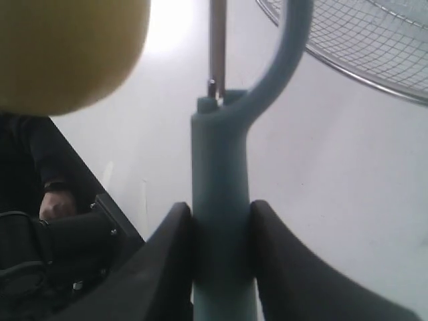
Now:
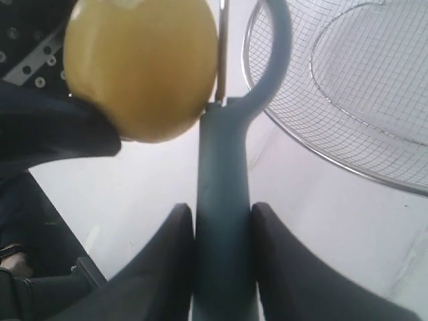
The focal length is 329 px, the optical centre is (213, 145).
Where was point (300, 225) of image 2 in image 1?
[319, 158]
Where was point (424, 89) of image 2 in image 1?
out of view
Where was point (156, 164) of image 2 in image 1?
[160, 94]
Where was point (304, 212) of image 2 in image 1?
[324, 143]
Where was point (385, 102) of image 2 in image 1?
out of view
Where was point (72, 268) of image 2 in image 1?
[91, 205]
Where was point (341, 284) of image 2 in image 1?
on the gripper
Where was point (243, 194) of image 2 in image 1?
moved
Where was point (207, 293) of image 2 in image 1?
moved
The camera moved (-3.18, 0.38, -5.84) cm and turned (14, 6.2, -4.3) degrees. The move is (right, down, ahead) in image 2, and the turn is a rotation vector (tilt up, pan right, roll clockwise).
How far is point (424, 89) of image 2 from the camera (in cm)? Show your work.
Match in image 1: out of view, so can't triangulate
Depth by eye ≈ 29.1 cm
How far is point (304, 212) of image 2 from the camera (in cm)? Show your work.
Match in image 1: (324, 143)
Lens distortion: small
Without the rotation = (324, 143) rotated by (-14, -6.2, 4.3) degrees = (285, 231)
Shift in x = 285 − 304 = -19 px
Pixels from centre = 285 − 213 = 72 px
Depth = (focal length × move right − pixels from centre × move ahead) / shift = (329 × (-3.18) − 72 × (-5.84)) / (-19) = (-1046.22 − (-420.48)) / (-19) = -625.74 / (-19) = 32.9 cm
